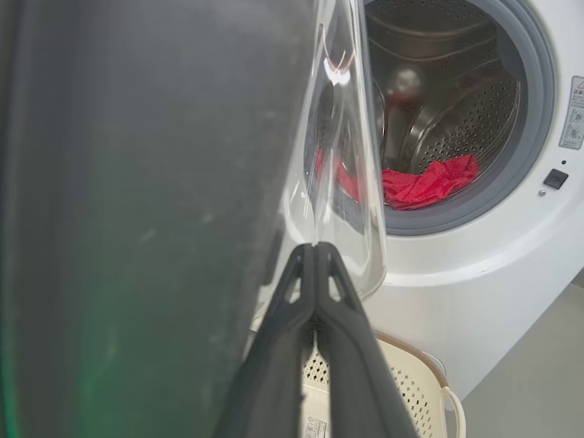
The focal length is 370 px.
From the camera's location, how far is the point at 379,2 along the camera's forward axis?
39.5 cm

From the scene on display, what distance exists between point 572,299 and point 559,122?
0.911 meters

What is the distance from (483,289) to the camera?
495mm

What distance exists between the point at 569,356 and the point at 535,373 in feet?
0.499

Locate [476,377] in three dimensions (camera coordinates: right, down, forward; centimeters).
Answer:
(28.9, 24.9, 57.2)

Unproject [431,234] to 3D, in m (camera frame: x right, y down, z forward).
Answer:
(0.193, 0.023, 0.501)

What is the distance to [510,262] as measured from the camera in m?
0.464

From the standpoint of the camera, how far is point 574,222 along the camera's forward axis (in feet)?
1.373

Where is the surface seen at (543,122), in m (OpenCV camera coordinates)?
(0.286, -0.108, 0.390)

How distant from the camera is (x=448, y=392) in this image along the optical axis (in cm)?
50.9

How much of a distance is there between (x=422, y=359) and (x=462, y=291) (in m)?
0.131

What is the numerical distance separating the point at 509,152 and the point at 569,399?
0.640 metres

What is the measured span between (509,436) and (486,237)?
412 millimetres

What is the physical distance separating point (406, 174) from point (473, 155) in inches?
3.94

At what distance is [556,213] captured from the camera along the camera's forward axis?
1.415 feet

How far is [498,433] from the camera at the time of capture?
0.640 metres

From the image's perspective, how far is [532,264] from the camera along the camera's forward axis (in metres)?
0.458

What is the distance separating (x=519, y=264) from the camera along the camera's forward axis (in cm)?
46.2

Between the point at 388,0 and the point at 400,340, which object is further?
the point at 400,340
